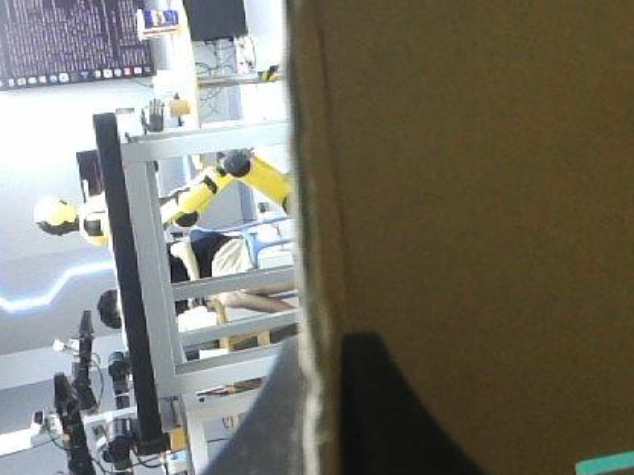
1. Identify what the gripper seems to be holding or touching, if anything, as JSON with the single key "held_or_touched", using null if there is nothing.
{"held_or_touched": "brown cardboard"}
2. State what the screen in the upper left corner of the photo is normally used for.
It is normally used for displaying text and images from a computer.
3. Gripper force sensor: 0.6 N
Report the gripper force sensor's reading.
The gripper force sensor reads 0.6 N.
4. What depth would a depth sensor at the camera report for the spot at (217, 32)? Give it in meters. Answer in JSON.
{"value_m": 4.08}
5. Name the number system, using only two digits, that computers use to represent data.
Binary
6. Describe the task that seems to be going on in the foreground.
The robot seems to be handling a piece of cardboard, perhaps part of a box.
